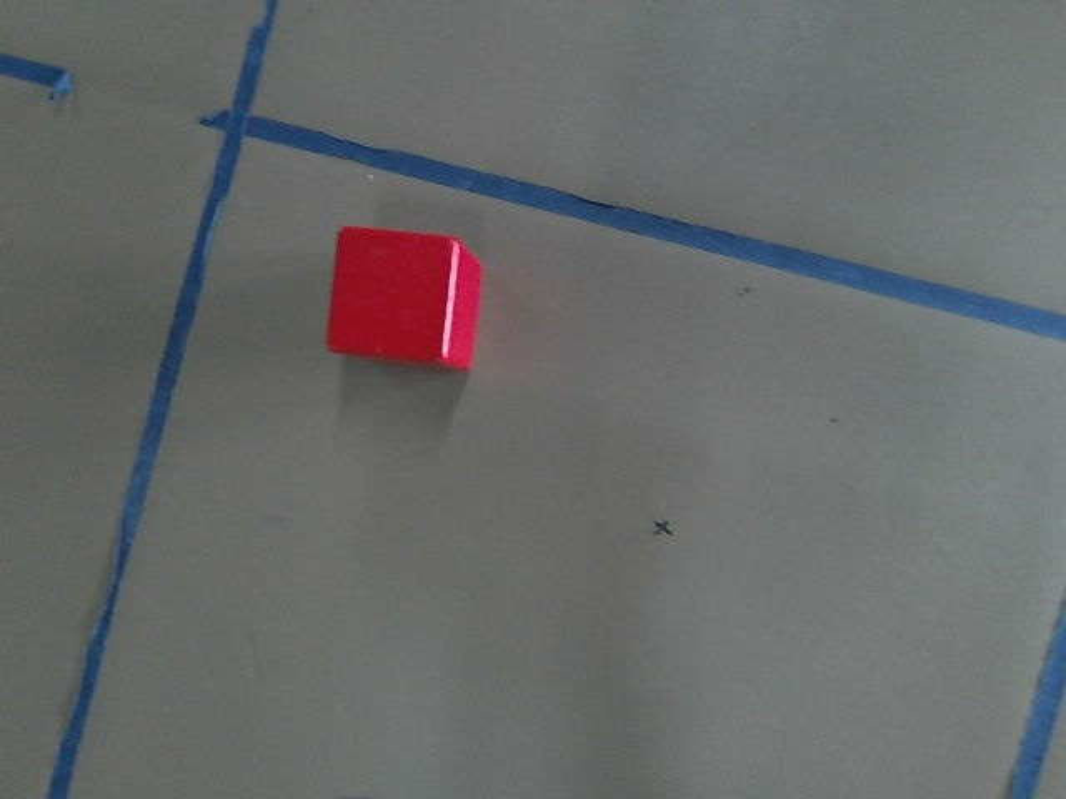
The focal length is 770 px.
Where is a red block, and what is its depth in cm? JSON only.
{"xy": [405, 298], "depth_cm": 29.3}
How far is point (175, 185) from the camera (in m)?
0.361
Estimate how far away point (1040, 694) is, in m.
0.311
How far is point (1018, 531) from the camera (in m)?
0.313
